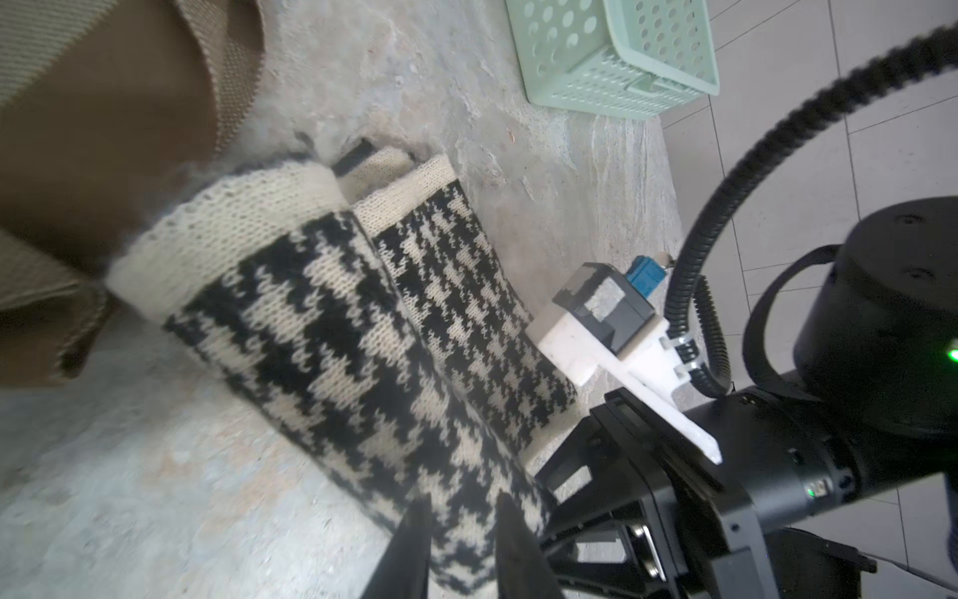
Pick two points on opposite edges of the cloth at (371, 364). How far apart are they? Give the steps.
Real size ≈ 17.7 cm
Endpoints: (188, 201), (545, 519)
Size in pixels = √((545 − 188)² + (519 − 201)²) = 478 px
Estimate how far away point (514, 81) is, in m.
0.28
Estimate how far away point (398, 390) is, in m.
0.12
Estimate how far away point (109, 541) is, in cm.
12.0
